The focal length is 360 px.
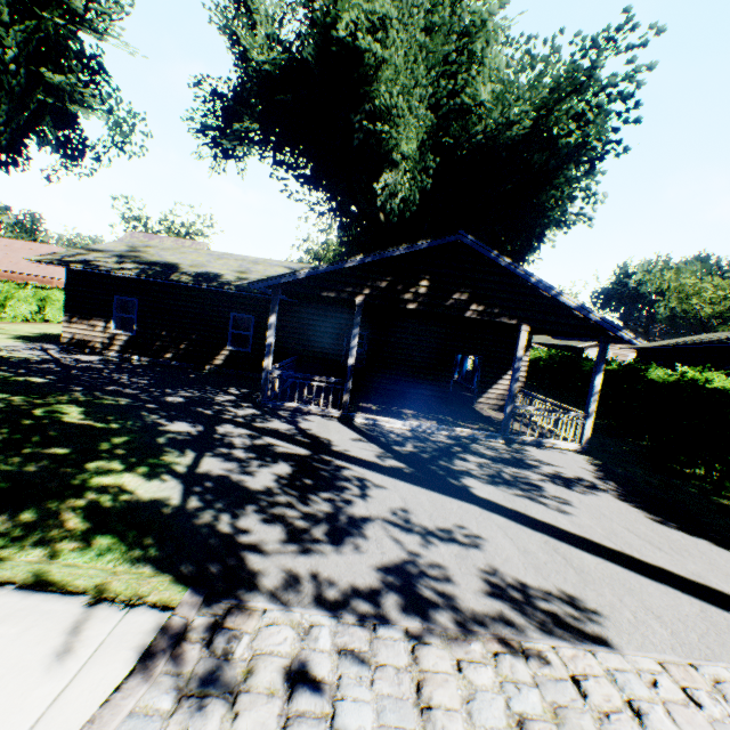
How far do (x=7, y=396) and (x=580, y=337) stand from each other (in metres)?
16.6

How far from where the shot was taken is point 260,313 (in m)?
15.8

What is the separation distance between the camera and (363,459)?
800 cm

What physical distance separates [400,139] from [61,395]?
17190mm

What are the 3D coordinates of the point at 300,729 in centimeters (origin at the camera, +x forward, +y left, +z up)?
(250, 44, -249)

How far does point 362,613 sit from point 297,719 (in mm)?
1204

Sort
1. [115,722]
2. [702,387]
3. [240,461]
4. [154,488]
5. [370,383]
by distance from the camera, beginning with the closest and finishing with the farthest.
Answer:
[115,722] → [154,488] → [240,461] → [702,387] → [370,383]

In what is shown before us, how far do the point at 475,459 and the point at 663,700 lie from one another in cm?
601

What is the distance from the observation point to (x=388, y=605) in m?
3.84

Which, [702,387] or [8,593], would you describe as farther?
[702,387]

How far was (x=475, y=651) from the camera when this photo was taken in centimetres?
340

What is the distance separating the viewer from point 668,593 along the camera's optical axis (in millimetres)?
4750

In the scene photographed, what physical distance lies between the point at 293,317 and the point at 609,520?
12.8m

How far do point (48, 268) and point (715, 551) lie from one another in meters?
63.8

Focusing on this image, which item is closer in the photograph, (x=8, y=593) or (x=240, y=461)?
(x=8, y=593)

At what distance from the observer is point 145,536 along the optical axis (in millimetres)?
4359

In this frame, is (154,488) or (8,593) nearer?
(8,593)

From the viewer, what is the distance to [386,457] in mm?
8289

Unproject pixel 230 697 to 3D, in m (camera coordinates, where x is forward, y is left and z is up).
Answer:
(2.64, 0.97, -2.41)

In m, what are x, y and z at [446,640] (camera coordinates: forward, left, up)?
(3.48, -0.78, -2.63)

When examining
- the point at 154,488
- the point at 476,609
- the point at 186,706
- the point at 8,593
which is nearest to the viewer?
the point at 186,706

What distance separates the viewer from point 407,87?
1706 centimetres

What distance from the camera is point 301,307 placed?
1575cm
